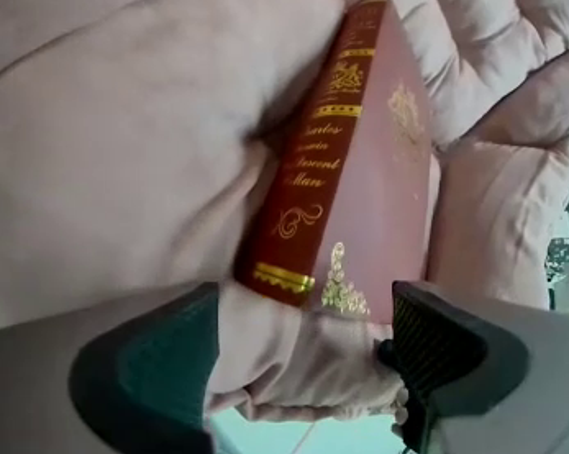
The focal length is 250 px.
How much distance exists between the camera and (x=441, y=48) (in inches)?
9.03

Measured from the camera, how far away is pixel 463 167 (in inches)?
11.76

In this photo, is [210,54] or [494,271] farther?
[494,271]

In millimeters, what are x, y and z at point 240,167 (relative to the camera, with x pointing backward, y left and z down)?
(-119, 22, -28)

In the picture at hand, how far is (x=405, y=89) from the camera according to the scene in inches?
6.71

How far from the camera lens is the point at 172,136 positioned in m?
0.09

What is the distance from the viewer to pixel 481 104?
0.27m

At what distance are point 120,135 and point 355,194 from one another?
0.11 m

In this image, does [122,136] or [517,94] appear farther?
[517,94]

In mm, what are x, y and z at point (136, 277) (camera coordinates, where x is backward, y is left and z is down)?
(-83, 51, 20)

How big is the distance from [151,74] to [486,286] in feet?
1.10

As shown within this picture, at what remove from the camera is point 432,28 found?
0.690 ft

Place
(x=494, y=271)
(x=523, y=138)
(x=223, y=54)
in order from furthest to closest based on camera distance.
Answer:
1. (x=523, y=138)
2. (x=494, y=271)
3. (x=223, y=54)

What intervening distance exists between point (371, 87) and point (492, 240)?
0.809 feet

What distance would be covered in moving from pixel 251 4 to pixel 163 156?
3.69 inches

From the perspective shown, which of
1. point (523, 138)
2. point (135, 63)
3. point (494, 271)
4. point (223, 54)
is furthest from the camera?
point (523, 138)

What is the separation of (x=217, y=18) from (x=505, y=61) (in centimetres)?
40.8

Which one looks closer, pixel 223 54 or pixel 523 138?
pixel 223 54

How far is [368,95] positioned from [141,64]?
117mm

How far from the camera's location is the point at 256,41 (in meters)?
0.10

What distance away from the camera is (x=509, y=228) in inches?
9.24

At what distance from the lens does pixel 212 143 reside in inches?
4.14

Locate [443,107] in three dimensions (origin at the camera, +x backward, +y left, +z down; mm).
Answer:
(-274, -222, -156)
